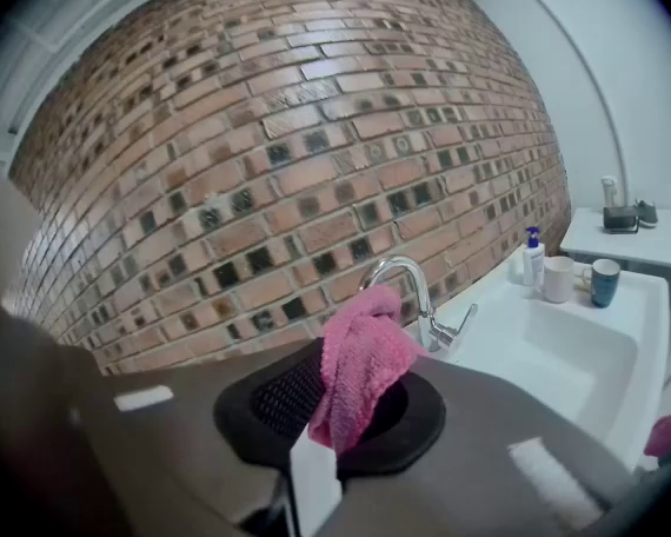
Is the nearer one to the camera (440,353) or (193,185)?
(193,185)

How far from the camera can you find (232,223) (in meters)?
0.299

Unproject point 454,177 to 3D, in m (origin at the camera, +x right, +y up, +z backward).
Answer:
(0.291, 0.217, -0.351)

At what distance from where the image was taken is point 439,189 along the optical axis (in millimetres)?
351

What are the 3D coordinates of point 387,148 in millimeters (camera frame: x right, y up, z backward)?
(110, 247, -315)

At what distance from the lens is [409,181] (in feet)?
1.104

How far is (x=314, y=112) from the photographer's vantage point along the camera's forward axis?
277mm

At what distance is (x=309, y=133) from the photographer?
0.285 metres

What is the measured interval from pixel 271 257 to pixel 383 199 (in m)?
0.248

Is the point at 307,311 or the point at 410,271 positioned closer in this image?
the point at 410,271

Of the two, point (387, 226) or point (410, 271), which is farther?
point (387, 226)

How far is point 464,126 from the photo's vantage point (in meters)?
0.327

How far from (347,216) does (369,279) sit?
5.26 inches

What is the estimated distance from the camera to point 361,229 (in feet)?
1.121

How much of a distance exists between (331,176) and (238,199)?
0.181 metres

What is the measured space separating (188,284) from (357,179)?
403 millimetres

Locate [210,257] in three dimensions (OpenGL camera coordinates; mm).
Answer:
(-244, 19, -304)

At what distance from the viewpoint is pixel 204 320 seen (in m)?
0.328

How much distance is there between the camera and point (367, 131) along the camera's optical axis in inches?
11.84

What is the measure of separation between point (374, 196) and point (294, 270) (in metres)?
0.215

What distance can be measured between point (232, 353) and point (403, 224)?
1.551 ft
